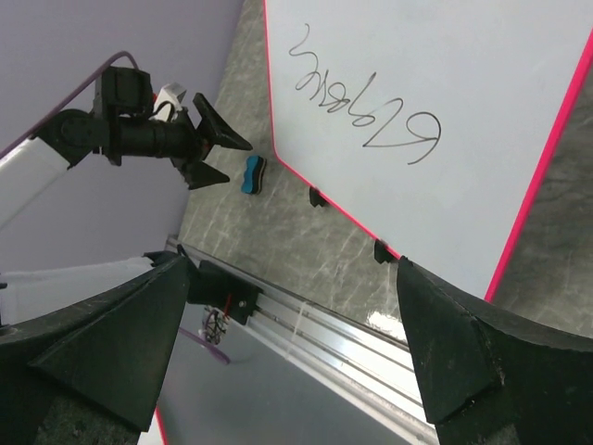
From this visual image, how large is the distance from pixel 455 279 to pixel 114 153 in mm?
467

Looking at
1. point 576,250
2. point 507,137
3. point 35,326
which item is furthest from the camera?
point 576,250

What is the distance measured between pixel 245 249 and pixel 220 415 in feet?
0.948

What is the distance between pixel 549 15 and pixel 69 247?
0.865 metres

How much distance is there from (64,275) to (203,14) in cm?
69.3

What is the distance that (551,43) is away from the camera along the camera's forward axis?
8.52 inches

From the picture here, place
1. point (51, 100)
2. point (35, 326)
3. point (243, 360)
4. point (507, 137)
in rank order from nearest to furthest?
1. point (35, 326)
2. point (507, 137)
3. point (243, 360)
4. point (51, 100)

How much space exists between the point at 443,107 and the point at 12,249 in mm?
803

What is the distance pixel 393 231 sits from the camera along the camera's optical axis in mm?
408

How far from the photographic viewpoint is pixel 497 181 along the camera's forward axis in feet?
0.908

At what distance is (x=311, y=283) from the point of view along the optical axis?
0.540 meters

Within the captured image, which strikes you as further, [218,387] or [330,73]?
[218,387]

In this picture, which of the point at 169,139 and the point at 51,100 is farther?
the point at 51,100

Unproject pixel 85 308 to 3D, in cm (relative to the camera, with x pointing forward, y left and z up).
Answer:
(9.5, 5.8, -2.3)

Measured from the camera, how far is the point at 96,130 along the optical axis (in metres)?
0.475

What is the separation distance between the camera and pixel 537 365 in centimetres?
6.3

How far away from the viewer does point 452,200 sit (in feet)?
1.053

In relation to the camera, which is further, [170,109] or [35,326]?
[170,109]

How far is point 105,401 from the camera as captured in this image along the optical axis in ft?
0.299

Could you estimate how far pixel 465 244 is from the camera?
0.324 meters

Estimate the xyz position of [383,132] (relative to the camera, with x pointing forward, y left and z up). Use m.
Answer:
(0.370, -0.080, 0.090)

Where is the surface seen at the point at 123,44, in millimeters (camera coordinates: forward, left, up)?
(772, 386, 376)

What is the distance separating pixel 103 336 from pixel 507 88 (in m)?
0.275
